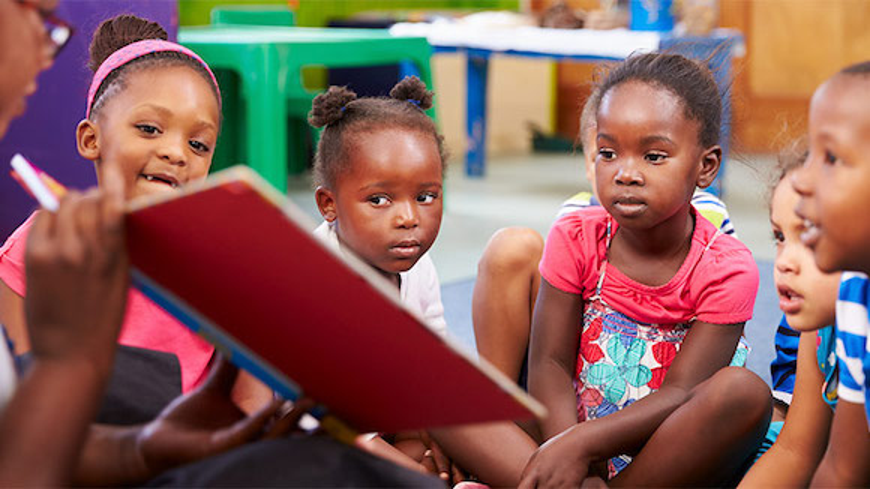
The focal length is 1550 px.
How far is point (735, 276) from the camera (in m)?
1.688
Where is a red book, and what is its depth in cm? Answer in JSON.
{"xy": [305, 311], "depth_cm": 116.7}
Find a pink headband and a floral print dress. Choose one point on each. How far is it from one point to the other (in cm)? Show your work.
Pink headband: pixel (135, 54), depth: about 168.3 cm
Floral print dress: pixel (623, 360), depth: about 172.8 cm
Offset across the image: about 63.3 cm
Depth offset = 172.8 - 168.3 = 4.5 cm
Total distance = sqrt(offset across the image^2 + depth offset^2) = sqrt(63.3^2 + 4.5^2) = 63.5 cm
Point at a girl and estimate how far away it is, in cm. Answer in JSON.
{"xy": [384, 200], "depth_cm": 176.6}
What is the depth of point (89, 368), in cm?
114.9
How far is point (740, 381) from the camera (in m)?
1.557
